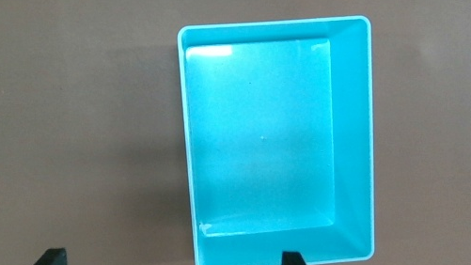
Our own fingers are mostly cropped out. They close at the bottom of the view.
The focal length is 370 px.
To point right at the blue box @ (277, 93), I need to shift 13 cm to the right and 7 cm up.
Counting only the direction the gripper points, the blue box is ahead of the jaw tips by 40 cm.
